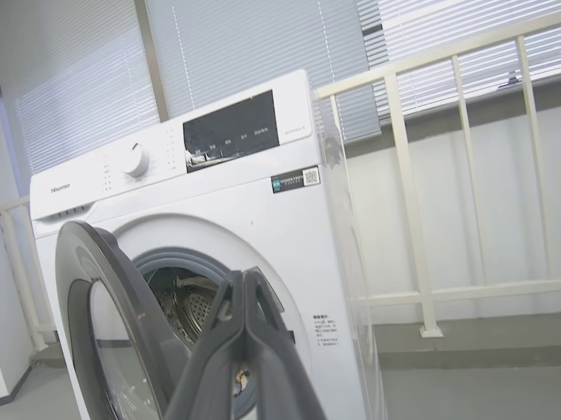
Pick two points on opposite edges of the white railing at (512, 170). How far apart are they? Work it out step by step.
True span ≈ 78.2 cm
Opposite edges: (477, 34), (543, 291)
Apparent span = √((543 − 477)² + (291 − 34)²) = 265 px
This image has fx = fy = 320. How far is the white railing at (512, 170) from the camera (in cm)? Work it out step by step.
Depth = focal length × true span ÷ apparent span = 320 × 78.2 ÷ 265 = 94.4 cm
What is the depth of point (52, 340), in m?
1.666
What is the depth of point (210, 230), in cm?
49.9
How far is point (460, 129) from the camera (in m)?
0.990
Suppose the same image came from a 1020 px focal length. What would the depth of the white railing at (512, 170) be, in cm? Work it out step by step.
Depth = focal length × true span ÷ apparent span = 1020 × 78.2 ÷ 265 = 301.0 cm
